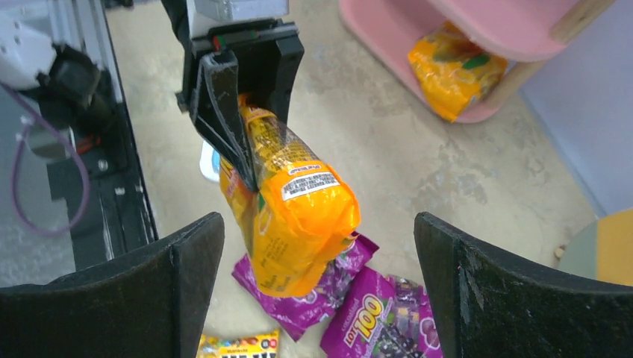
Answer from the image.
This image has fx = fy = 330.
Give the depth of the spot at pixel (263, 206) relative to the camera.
The distance between the lens and the spot at pixel (263, 206) is 24.2 cm.
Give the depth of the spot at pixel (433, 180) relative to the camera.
The distance between the lens and the spot at pixel (433, 180) is 55.7 cm.
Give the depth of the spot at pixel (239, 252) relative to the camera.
The distance between the lens and the spot at pixel (239, 252) is 49.1 cm.
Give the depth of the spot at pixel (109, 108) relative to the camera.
The distance between the lens and the spot at pixel (109, 108) is 51.7 cm.
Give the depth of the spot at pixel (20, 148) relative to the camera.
The distance between the lens and the spot at pixel (20, 148) is 50.6 cm.
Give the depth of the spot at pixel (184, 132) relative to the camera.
The distance between the lens and the spot at pixel (184, 132) is 54.8 cm.
